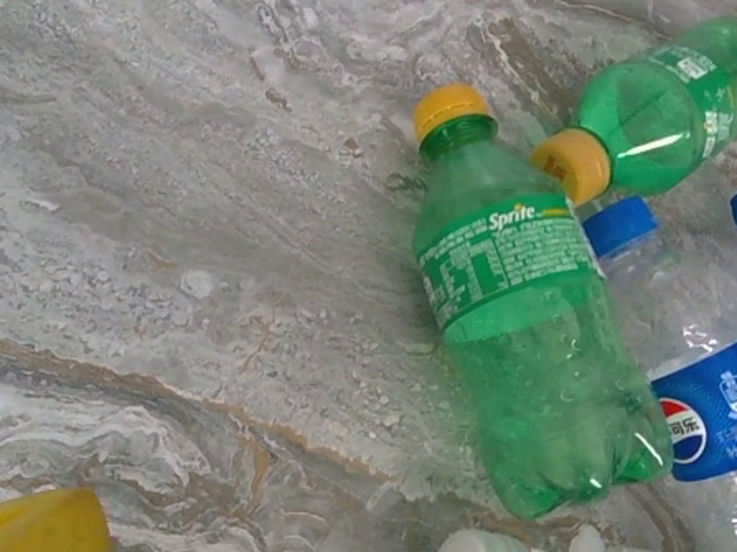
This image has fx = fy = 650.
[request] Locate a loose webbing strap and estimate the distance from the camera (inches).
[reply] No loose webbing strap in this image.
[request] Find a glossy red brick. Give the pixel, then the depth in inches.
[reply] Glossy red brick not found.
[request] Point to a green bottle.
[reply] (516, 320)
